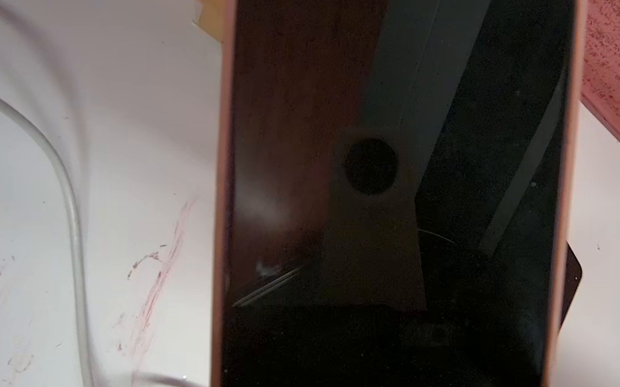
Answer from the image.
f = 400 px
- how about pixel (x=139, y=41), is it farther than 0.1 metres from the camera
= yes
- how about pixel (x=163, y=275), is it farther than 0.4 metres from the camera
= no
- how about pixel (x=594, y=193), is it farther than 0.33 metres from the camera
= yes
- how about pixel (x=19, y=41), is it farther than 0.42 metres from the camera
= no
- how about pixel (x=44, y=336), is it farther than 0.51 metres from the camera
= no
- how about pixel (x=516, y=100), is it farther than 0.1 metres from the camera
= no
